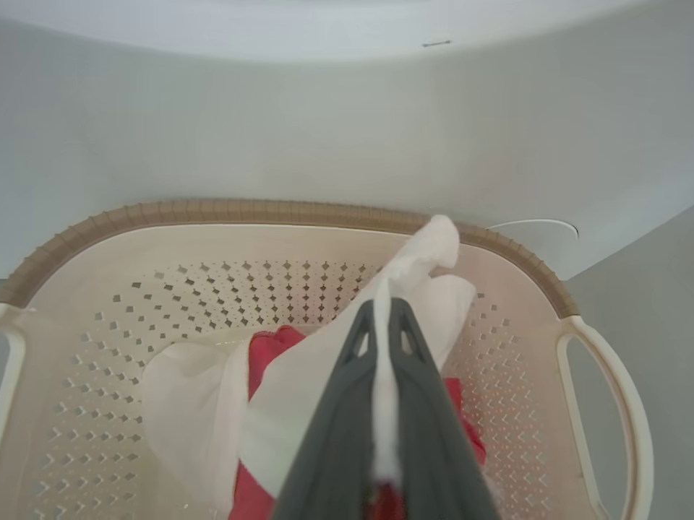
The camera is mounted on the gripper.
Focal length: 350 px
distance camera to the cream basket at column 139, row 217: 8 inches.
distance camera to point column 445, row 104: 6 inches.
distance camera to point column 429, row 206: 9 inches.
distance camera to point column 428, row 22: 5 inches.
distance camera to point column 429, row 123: 6 inches.
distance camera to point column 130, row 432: 10 inches.
